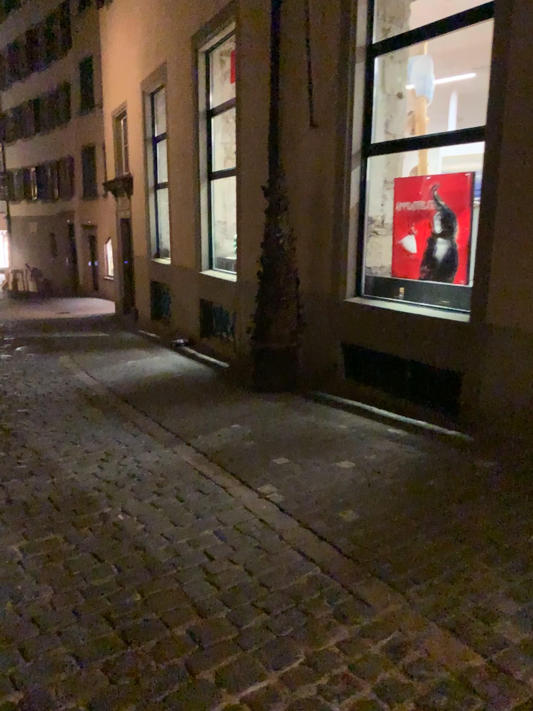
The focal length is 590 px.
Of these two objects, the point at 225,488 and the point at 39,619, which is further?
the point at 225,488

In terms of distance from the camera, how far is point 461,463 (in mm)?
3736

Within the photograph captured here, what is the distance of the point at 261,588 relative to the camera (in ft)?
8.13

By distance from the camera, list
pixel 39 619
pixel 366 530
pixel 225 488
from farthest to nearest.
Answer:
pixel 225 488 → pixel 366 530 → pixel 39 619

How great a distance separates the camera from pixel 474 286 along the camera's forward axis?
4.38m

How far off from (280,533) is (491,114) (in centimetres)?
315

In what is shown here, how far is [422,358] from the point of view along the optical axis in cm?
484

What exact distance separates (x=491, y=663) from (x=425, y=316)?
3.10 metres

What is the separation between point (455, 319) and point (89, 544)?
124 inches

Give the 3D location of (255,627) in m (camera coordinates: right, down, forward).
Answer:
(-0.04, 1.06, 2.22)

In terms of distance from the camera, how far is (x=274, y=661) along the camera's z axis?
6.72ft

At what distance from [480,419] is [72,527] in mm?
2934

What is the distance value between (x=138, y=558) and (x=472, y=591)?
146 centimetres

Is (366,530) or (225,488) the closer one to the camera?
(366,530)

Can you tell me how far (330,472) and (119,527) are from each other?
4.49ft

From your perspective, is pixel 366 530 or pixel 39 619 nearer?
pixel 39 619

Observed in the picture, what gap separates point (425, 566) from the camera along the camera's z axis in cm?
261

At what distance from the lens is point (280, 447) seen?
13.8 feet

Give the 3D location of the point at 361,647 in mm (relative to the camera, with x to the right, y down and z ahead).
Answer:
(346, 1083, 2123)

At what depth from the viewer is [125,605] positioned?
2.32 meters

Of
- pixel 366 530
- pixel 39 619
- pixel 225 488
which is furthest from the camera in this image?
pixel 225 488

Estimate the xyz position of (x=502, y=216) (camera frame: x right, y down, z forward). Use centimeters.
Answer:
(164, -90, 405)

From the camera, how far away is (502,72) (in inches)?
156
